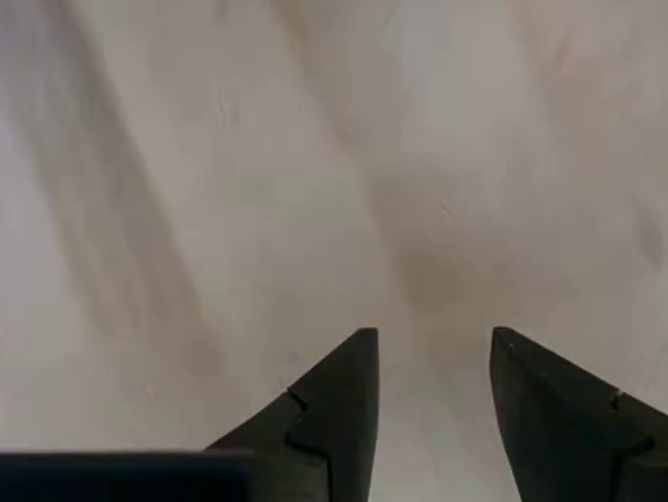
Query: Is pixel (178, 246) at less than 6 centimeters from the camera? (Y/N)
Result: N
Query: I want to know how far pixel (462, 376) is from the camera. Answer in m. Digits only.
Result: 0.123
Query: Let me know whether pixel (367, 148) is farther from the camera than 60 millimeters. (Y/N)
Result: Y
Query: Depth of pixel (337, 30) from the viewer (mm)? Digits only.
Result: 121
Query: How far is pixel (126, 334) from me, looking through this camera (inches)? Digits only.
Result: 5.1
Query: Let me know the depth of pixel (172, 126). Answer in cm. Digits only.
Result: 12.6
